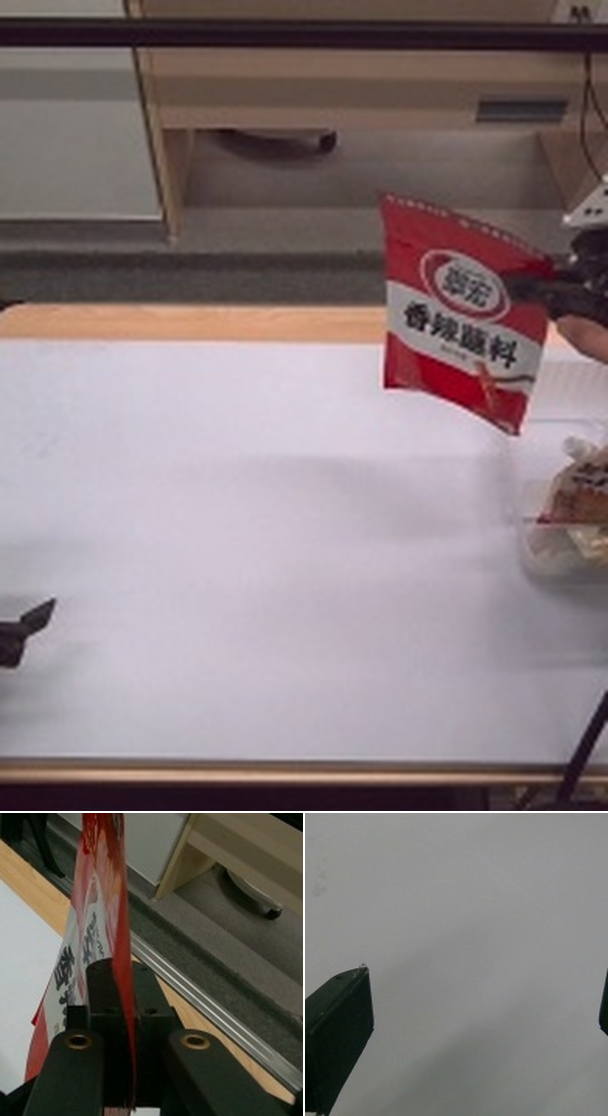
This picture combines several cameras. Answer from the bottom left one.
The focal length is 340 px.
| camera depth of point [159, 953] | 1450 millimetres. |
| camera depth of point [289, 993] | 1552 millimetres. |
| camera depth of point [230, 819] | 1327 millimetres. |
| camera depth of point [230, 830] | 1348 millimetres. |
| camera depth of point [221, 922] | 1720 millimetres. |
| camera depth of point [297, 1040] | 1400 millimetres. |
